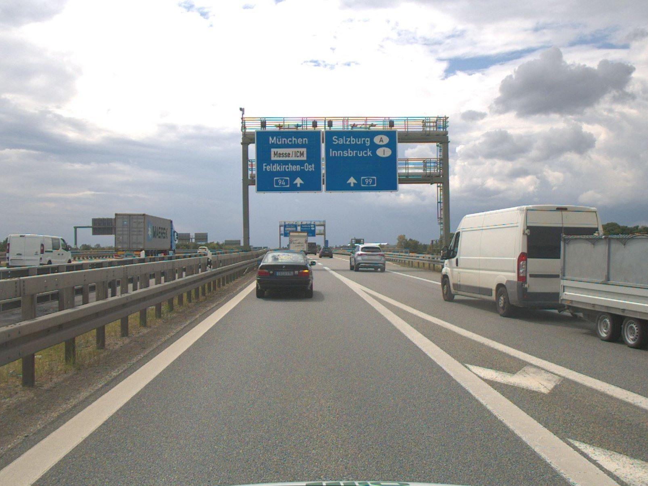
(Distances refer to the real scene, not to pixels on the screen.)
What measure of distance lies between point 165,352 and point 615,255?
741cm

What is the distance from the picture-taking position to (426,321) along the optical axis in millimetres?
13434

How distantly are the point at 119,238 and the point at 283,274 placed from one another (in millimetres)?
38320

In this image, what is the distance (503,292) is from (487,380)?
308 inches

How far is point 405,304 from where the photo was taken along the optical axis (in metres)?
17.2

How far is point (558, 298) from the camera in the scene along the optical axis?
45.0ft

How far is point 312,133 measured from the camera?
46761 mm

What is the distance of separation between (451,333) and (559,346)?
1.90 metres

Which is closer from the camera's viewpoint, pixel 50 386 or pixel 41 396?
pixel 41 396

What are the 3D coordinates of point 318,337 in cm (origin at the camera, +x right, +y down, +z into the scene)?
(-9, 149, 1086)

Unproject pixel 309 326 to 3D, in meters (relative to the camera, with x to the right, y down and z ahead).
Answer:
(-0.27, 1.51, 12.39)

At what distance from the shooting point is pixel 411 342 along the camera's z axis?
10.4 meters

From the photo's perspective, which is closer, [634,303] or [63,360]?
[63,360]

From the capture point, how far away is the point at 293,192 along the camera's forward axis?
46764 millimetres

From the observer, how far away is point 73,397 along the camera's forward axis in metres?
6.72

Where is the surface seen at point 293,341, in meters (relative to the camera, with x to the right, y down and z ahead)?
(-0.50, 1.49, 10.47)

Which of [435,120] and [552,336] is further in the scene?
[435,120]

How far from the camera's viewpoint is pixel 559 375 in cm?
789

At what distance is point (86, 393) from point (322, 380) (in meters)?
2.55

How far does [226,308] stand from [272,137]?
31806mm

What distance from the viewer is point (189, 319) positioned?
1385cm

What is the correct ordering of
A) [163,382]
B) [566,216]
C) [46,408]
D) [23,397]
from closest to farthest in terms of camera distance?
[46,408] → [23,397] → [163,382] → [566,216]

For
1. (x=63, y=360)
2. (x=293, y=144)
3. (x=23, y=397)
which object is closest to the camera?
(x=23, y=397)
